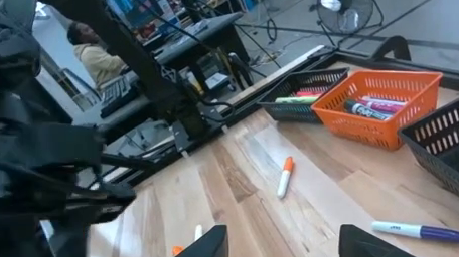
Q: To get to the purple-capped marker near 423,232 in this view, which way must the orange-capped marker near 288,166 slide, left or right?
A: right
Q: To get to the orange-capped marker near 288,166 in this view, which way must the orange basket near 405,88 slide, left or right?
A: left
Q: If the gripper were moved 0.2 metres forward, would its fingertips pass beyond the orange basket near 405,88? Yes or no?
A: No.
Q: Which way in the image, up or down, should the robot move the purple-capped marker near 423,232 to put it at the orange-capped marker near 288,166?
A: up
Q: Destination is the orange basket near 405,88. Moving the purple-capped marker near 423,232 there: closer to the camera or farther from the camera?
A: farther
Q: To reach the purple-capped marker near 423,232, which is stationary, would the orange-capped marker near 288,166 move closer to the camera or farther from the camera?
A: closer
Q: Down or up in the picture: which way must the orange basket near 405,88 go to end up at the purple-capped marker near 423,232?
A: down
